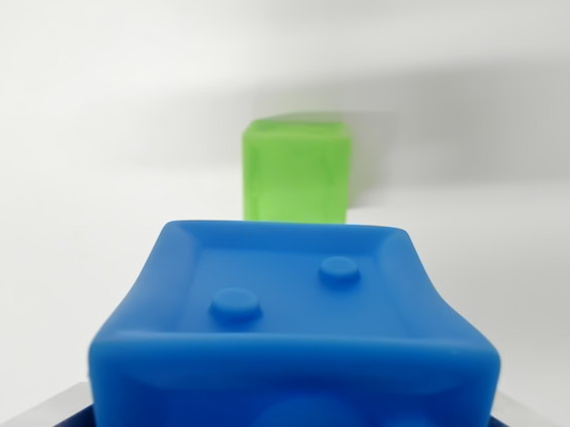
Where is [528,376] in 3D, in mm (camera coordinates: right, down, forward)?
(165, 111, 346)

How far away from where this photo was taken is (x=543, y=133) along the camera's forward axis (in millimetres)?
300

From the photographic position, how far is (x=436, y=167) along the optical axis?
308mm

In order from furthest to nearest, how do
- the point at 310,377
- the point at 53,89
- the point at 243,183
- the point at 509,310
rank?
the point at 509,310 → the point at 53,89 → the point at 243,183 → the point at 310,377

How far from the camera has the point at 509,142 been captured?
30.3cm

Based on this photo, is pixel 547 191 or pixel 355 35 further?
pixel 547 191

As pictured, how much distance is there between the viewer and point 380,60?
0.960ft

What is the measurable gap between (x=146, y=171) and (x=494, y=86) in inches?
8.29

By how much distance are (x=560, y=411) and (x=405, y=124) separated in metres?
0.229

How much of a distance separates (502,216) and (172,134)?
20.6cm

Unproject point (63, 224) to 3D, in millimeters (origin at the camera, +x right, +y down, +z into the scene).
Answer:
(-139, 7, 328)

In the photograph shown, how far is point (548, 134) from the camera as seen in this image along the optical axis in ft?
0.985

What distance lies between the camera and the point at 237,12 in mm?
289

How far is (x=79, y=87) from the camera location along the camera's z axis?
304 millimetres

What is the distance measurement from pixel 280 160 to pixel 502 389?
23.0 cm

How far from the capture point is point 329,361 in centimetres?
7.1

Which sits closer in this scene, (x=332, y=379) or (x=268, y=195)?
(x=332, y=379)

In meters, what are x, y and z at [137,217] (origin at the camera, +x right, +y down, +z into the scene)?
(-0.092, 0.002, 0.325)

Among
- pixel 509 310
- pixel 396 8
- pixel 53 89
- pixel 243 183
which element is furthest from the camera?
pixel 509 310

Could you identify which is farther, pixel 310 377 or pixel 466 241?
pixel 466 241

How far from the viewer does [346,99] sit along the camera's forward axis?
11.78 inches

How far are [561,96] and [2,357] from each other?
0.393 meters

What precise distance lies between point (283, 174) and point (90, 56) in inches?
5.36
